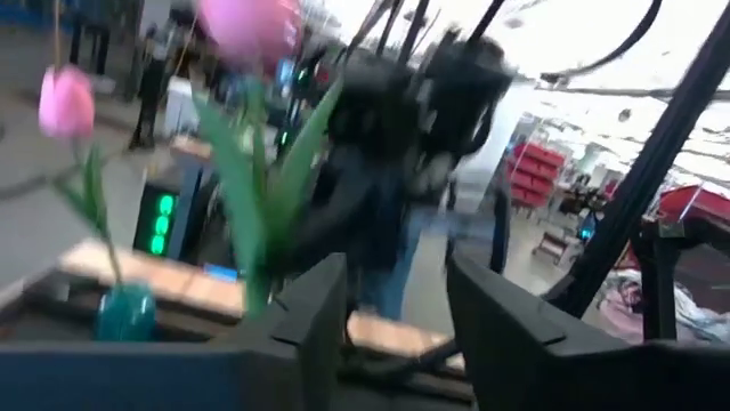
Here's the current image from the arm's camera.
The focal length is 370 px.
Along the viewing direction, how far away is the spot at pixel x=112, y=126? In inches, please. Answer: 152.7 inches.
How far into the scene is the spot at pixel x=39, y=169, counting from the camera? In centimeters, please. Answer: That's 259.2 centimeters.
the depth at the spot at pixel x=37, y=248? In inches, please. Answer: I'd say 73.3 inches.
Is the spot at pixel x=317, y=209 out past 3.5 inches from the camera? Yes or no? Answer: Yes
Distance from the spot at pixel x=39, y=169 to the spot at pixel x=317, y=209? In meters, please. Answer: Roughly 3.347 meters in a straight line.
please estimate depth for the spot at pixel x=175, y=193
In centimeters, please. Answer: Roughly 182.2 centimeters.
